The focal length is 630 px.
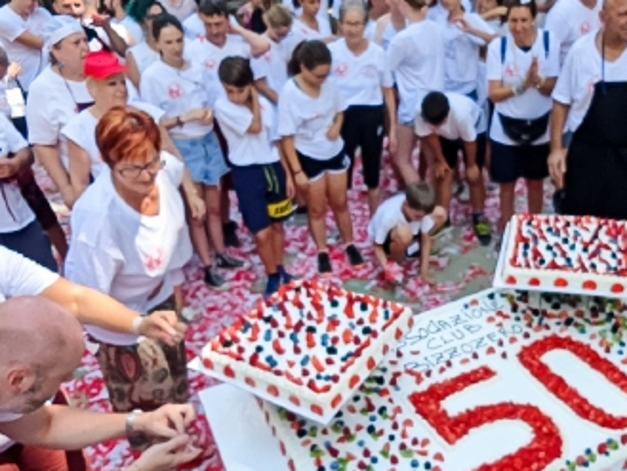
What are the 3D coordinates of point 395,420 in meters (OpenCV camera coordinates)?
(0.31, 0.72, 2.42)

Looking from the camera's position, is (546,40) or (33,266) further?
(546,40)

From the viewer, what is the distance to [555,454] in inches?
87.6

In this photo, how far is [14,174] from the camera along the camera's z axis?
388 cm

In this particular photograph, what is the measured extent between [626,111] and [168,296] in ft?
10.3

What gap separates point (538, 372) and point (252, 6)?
20.5ft

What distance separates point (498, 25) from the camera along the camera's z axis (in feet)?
20.7

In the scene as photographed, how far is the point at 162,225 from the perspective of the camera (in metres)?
2.95

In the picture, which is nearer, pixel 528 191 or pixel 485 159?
pixel 528 191

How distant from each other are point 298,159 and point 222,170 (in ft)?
2.16

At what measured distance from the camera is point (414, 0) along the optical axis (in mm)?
5582

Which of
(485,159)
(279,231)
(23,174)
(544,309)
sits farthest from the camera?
(485,159)

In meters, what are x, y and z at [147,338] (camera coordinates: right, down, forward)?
(-0.76, 0.47, 2.81)

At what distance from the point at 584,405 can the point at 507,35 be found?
3437mm

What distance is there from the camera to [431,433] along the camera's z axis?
2.35 metres

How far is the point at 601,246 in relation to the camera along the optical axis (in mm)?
3105

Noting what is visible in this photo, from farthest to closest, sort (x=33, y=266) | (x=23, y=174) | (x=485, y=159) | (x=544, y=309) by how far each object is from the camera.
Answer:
(x=485, y=159) → (x=23, y=174) → (x=544, y=309) → (x=33, y=266)

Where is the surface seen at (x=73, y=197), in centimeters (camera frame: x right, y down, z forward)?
(-162, -25, 415)

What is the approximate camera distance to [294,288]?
2868 mm

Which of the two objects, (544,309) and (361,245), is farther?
(361,245)

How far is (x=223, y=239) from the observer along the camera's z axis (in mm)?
5779

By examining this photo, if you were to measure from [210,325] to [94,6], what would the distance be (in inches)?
181

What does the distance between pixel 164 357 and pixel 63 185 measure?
5.54ft
